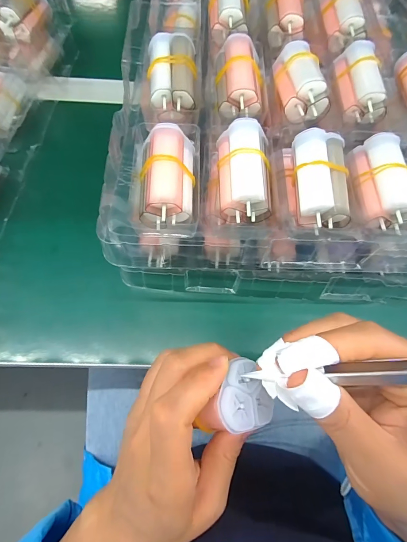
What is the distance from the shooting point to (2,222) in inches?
11.31

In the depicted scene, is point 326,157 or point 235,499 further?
point 235,499

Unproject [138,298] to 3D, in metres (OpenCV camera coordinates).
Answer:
(-0.057, 0.024, 0.268)

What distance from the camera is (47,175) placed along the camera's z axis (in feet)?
1.141

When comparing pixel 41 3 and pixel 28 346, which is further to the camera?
pixel 41 3

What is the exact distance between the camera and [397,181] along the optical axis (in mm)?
200

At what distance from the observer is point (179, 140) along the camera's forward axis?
0.208 m

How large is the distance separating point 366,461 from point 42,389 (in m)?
0.907

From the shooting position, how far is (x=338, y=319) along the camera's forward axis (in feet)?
0.511

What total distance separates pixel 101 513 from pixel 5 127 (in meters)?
0.346

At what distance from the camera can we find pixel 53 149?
355 millimetres

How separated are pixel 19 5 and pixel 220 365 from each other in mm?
406

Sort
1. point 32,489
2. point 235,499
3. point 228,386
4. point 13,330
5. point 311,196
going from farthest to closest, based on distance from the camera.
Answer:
1. point 32,489
2. point 13,330
3. point 235,499
4. point 311,196
5. point 228,386

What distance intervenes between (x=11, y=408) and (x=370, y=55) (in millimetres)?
1007

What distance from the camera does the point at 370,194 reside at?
0.688 ft

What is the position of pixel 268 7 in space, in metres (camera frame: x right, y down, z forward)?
(0.060, -0.244, 0.281)

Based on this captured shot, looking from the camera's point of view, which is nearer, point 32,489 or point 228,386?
point 228,386

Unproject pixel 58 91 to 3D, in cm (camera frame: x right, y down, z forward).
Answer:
(-16.7, -20.6, 35.0)

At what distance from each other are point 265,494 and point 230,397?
143 mm

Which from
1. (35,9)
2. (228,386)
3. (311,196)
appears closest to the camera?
(228,386)

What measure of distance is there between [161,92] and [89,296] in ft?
0.580

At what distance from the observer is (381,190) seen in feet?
0.671

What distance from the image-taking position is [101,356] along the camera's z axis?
0.814 feet
